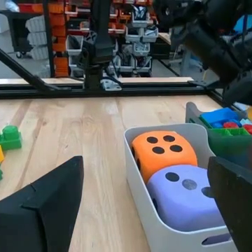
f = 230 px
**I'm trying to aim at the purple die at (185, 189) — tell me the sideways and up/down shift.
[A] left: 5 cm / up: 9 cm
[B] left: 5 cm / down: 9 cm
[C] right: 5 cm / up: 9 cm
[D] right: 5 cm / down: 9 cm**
[D] right: 5 cm / down: 9 cm

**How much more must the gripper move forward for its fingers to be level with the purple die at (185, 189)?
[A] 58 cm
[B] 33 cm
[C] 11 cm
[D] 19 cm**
[C] 11 cm

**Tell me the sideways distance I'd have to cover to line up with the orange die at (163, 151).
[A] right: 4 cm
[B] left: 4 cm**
[A] right: 4 cm

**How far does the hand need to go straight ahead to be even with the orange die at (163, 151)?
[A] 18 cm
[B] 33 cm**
[A] 18 cm

